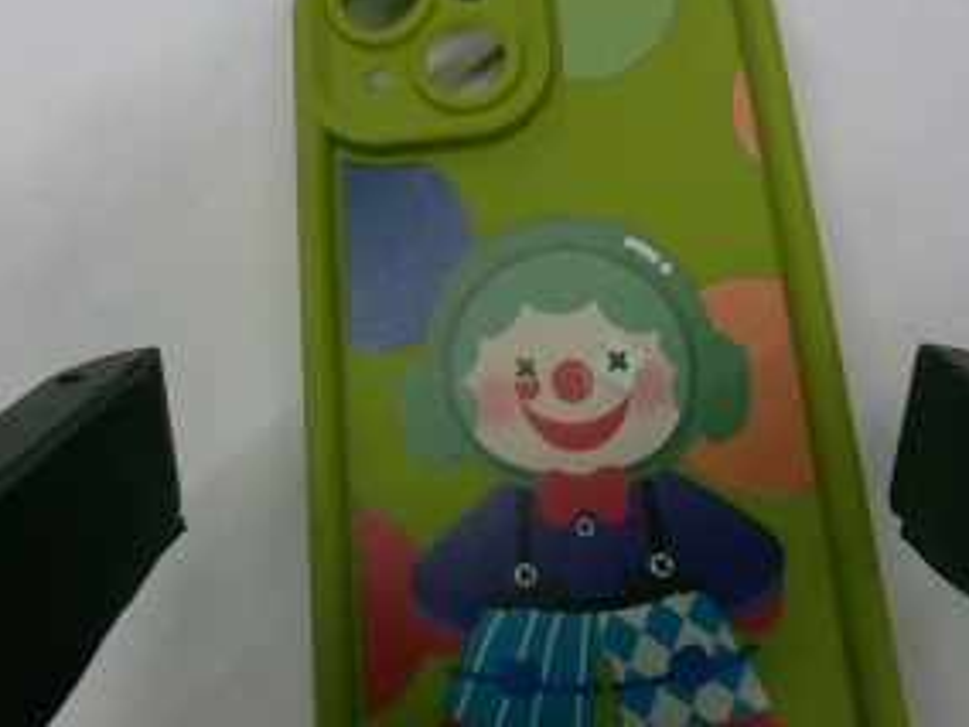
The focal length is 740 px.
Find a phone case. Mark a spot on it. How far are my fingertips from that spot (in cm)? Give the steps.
Where the fingertips would meet: at (537, 367), depth ≈ 11.4 cm
Phone case: at (591, 547), depth ≈ 10.4 cm
Forward = object depth - fingertip depth = 10.4 - 11.4 = -1.0 cm
Right of the fingertips ≈ 0.7 cm
Down from the fingertips ≈ 2.5 cm
Total distance = sqrt(forward^2 + right^2 + down^2) = sqrt((-1.0)^2 + 0.7^2 + 2.5^2) = 2.8 cm
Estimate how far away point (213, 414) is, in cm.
12.2
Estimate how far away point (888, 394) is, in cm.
11.4
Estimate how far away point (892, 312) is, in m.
0.117
